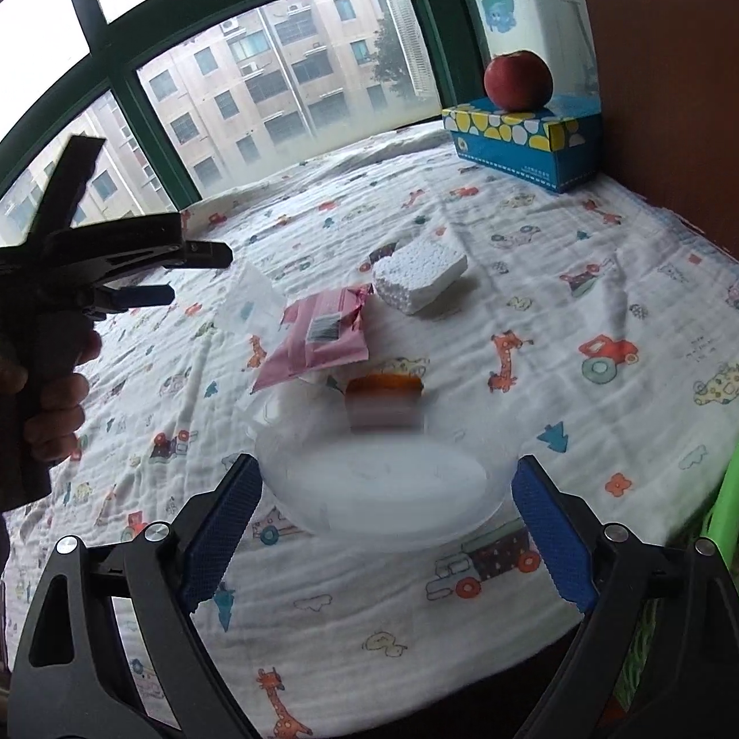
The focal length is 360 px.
To approach the red apple, should a gripper at the image's centre head right or left in the picture? -> right
Taking image rows numbered from the top, is the row of the red apple minus the row of the white styrofoam block at pixel (417, 273) positive or negative? -> negative
If the red apple were slid straight up to the top edge of the photo, would it still be in the right half? -> yes
Picture a shutter sliding up over the image from the bottom. Which gets covered first: the white styrofoam block at pixel (417, 273) or the red apple? -> the white styrofoam block
In a per-half count of items, which half's total, right or left, does the blue tissue box at pixel (551, 146) not add to? -> left
